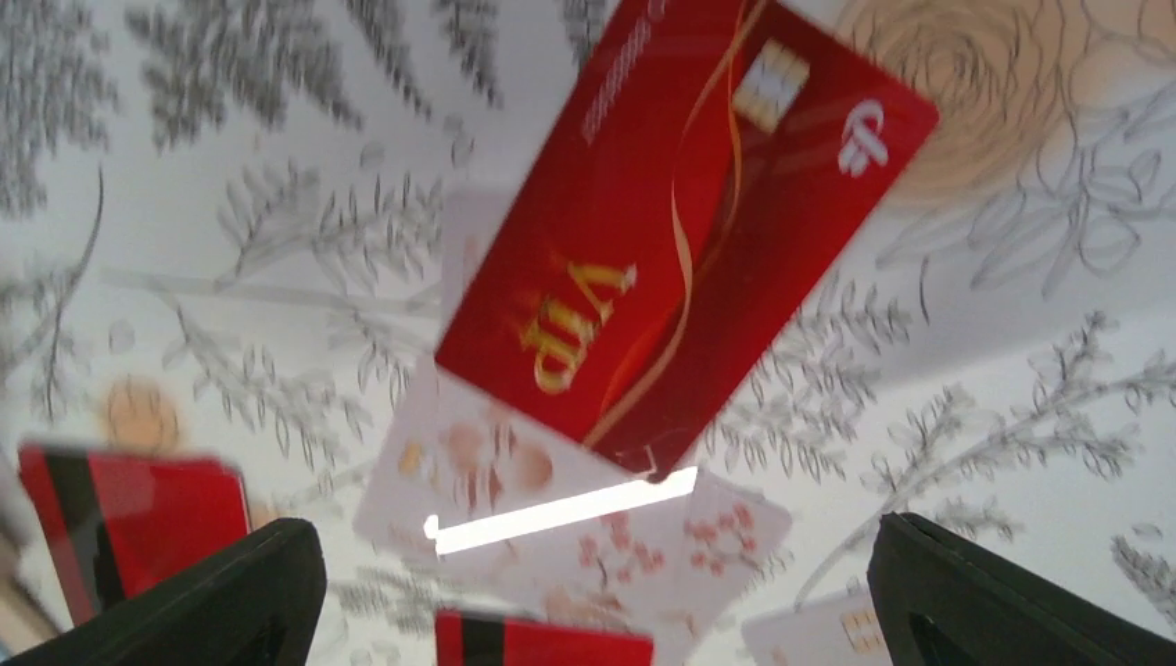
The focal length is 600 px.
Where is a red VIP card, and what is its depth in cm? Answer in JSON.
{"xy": [483, 638], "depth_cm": 14.6}
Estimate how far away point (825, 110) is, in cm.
9.7
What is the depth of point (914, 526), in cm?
8.4
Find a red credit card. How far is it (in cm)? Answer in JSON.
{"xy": [737, 138], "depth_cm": 10.0}
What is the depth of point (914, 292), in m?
0.11
